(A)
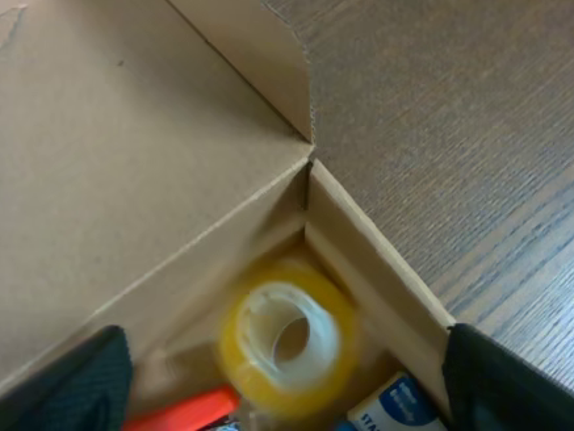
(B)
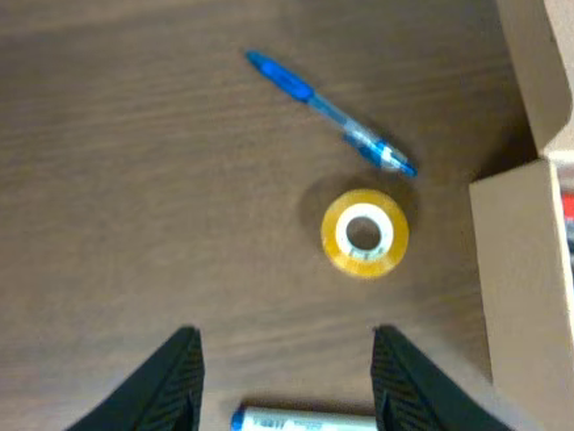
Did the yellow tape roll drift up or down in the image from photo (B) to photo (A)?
Down
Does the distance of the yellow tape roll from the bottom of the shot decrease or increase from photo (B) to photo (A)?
Decrease
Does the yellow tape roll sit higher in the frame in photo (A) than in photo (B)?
No
